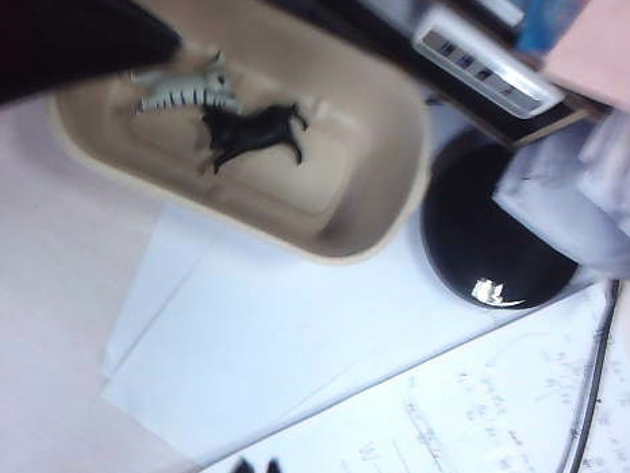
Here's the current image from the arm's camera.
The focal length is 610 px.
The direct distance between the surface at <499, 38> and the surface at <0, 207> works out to 26.2 centimeters.
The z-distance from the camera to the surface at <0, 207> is 32.3 centimeters.
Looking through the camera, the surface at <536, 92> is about 29.5 centimeters away.
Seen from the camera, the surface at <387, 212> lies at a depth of 32.7 centimeters.
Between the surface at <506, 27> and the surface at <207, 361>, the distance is 22.5 centimeters.
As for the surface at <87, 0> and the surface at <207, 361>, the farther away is the surface at <207, 361>.
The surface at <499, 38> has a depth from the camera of 27.4 centimeters.
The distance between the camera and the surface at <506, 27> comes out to 27.2 centimeters.
